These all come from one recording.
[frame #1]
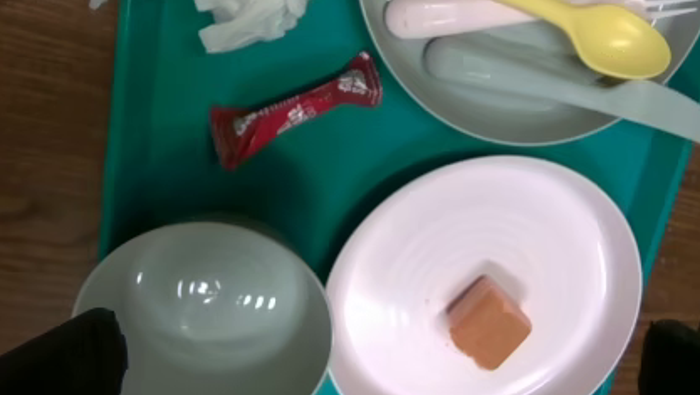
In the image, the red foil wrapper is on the left.
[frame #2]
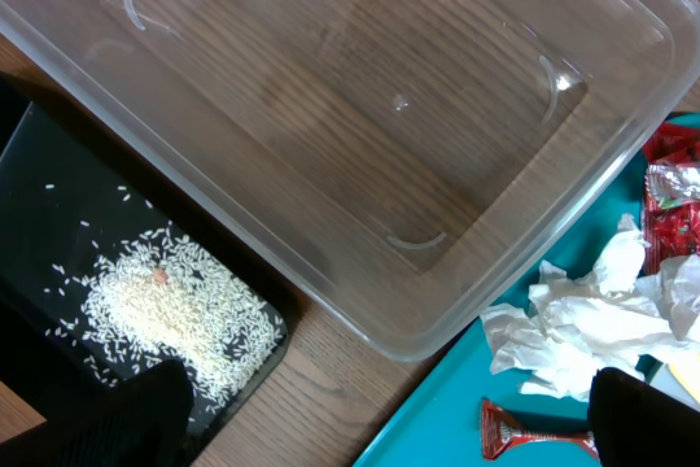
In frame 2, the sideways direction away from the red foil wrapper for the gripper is left.
